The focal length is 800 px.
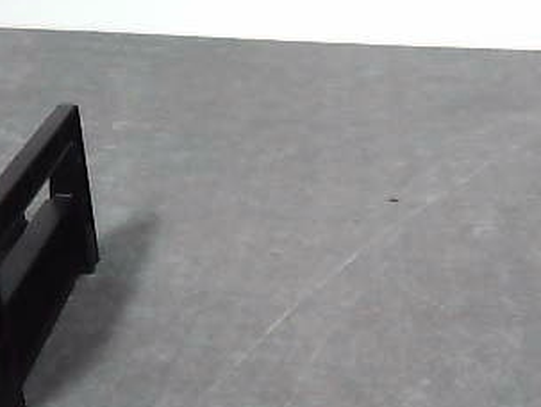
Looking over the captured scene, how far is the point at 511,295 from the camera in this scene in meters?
0.367

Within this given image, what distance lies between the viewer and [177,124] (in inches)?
21.35

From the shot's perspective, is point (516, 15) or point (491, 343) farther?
point (516, 15)

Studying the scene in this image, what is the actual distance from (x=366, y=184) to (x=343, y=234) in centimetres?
6.3

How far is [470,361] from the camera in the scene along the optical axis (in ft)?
1.061

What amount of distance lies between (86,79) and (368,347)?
0.360 metres

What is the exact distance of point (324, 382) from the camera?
31.2 cm

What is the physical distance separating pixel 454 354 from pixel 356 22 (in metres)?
0.430

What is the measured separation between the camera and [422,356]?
32.7 cm

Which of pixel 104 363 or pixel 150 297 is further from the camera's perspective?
pixel 150 297

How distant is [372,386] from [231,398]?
2.18 inches

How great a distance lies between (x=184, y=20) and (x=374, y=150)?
0.267 m

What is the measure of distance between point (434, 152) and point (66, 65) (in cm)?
29.4

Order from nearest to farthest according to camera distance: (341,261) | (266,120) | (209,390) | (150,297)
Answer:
1. (209,390)
2. (150,297)
3. (341,261)
4. (266,120)

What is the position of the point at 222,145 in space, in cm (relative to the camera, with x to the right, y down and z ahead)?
(-3.0, -3.6, 51.2)

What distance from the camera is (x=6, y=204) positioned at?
28.2cm

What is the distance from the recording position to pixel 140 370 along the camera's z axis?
0.320 meters

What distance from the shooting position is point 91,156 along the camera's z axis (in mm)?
495

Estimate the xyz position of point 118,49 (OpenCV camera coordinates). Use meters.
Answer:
(-0.119, -0.121, 0.672)

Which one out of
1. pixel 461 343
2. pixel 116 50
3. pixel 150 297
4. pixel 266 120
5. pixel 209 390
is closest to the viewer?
pixel 209 390

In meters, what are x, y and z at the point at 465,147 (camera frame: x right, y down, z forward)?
(0.125, -0.037, 0.517)

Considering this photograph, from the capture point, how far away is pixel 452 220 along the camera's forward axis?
43.0 centimetres

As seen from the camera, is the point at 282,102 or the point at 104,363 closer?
the point at 104,363
